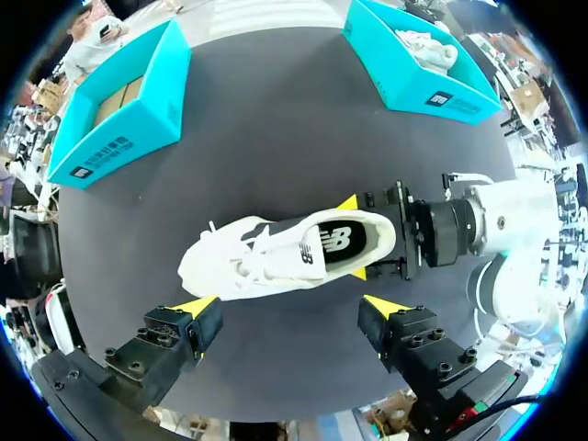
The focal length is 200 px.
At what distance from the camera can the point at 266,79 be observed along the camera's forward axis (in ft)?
0.999

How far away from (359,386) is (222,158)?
1.715 ft

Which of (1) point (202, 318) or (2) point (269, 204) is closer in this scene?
(1) point (202, 318)

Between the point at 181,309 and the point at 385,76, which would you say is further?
the point at 385,76

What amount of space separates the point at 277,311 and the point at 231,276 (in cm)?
11.7

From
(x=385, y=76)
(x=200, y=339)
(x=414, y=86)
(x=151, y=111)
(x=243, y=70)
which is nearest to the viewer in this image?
(x=200, y=339)

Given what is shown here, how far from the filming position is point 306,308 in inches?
11.52

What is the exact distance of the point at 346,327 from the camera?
0.293m

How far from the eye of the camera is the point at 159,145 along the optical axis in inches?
11.07

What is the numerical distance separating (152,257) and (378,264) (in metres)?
0.373

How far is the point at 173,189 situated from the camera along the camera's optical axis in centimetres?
29.1

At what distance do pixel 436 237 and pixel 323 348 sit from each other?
26.2cm

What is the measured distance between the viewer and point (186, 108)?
296mm

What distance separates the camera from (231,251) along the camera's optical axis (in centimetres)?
22.3

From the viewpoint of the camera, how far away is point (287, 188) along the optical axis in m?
0.298

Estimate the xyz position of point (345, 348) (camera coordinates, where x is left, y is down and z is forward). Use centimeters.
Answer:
(-9.8, 22.4, 29.2)

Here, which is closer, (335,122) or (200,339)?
(200,339)

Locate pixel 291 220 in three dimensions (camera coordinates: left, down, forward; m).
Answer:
(0.000, -0.005, 0.227)

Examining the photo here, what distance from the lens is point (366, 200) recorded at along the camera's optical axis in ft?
0.785

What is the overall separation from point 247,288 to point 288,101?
315 millimetres

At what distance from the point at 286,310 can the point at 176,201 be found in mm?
259

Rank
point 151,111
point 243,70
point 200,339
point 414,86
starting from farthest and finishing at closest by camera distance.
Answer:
point 243,70 → point 414,86 → point 151,111 → point 200,339

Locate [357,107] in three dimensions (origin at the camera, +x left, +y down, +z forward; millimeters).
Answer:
(-126, -227, 308)
